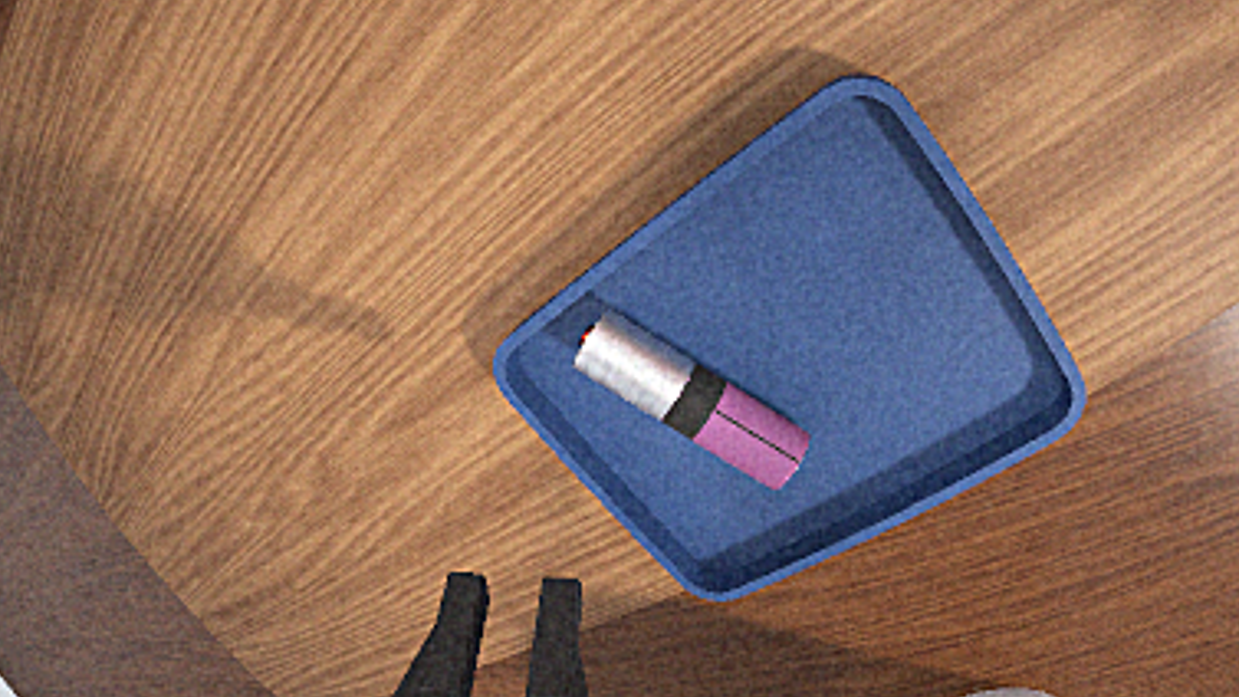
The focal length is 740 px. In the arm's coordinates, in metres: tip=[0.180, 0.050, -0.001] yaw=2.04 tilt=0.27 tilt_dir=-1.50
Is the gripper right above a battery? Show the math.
Battery: at (691, 399)
Going straight down, the gripper lands at: (614, 418)
Error right in the image: about 0.020 m
Error up in the image: about 0.017 m
Image right, in the arm's axes = (cos(yaw), sin(yaw)) = (cos(2.04), sin(2.04)) = (-0.452, 0.892)
Image up, in the arm's axes = (-sin(yaw), cos(yaw)) = (-0.892, -0.452)
Move = error right * image right + error up * image up = 0.020 * (-0.452, 0.892) + 0.017 * (-0.892, -0.452) = (-0.024, 0.010) m
New position = tip + move = (0.180, 0.050) + (-0.024, 0.010) = (0.156, 0.060) m
Length of the move = sqrt((-0.024)^2 + 0.010^2) = 0.026 m
Lined up (within 0.02 m)? 0.026 >= 0.02, so no
